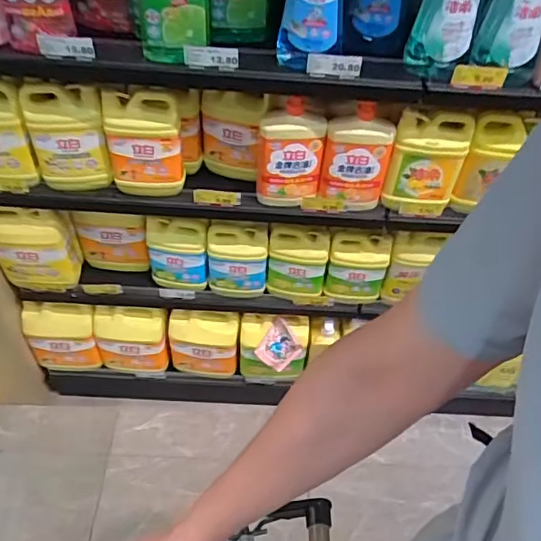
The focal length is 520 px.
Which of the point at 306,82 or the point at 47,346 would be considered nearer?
the point at 306,82

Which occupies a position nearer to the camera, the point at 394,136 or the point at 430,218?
the point at 394,136

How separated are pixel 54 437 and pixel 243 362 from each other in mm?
696

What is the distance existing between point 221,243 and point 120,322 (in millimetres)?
429

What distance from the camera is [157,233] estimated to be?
1.300 m

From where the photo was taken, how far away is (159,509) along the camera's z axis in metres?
1.518

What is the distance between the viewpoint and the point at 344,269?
1317 mm

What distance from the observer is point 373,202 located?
1.147m

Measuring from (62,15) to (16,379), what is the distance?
1158mm

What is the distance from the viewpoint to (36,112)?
1.042 metres

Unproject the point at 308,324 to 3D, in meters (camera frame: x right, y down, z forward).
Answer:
(0.108, 0.156, 1.479)

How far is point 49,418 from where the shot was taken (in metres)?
1.697

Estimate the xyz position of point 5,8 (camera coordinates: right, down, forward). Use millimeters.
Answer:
(-433, -428, 884)

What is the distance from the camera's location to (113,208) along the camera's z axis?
1.181 meters

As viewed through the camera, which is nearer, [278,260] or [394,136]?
[394,136]

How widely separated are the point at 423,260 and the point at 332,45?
572 mm

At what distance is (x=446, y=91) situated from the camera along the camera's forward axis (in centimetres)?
91.0

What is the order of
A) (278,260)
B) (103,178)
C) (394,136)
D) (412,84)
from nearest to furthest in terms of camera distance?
1. (412,84)
2. (394,136)
3. (103,178)
4. (278,260)

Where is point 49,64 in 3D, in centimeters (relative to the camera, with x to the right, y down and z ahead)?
(-38.6, -35.9, 93.5)

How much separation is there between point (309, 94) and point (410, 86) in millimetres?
175

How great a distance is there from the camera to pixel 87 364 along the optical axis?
1.608m

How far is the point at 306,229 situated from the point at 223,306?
1.076 feet

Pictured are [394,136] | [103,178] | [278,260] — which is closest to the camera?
[394,136]
